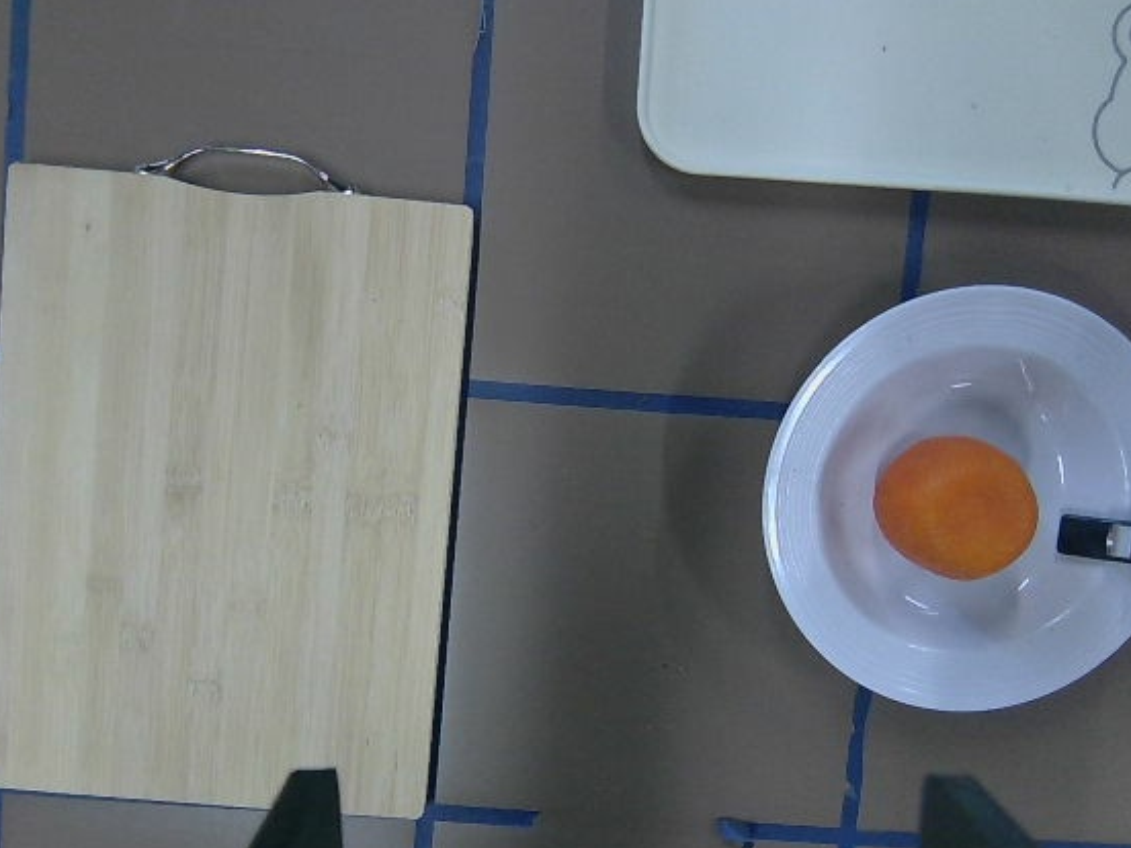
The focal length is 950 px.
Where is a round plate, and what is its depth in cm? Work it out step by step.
Location: (1017, 369)
Opposite edges: (973, 287), (973, 709)
Span in the image = 709 − 287 = 422 px
Physical span ≈ 22.6 cm
Depth = focal length × physical span ÷ span in the image = 950 × 22.6 ÷ 422 = 50.9 cm
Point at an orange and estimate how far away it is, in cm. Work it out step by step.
Location: (953, 498)
Opposite edges: (926, 565), (987, 445)
Span in the image = √((987 − 926)² + (565 − 445)²) = 135 px
Physical span ≈ 6.8 cm
Depth = focal length × physical span ÷ span in the image = 950 × 6.8 ÷ 135 = 47.9 cm
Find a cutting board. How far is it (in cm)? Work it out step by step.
Location: (230, 371)
Opposite edges: (193, 802), (241, 196)
Span in the image = √((241 − 193)² + (802 − 196)²) = 608 px
Physical span ≈ 32.9 cm
Depth = focal length × physical span ÷ span in the image = 950 × 32.9 ÷ 608 = 51.4 cm
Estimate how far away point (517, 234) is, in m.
0.511
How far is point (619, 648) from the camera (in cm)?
53.2
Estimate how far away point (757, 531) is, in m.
0.530
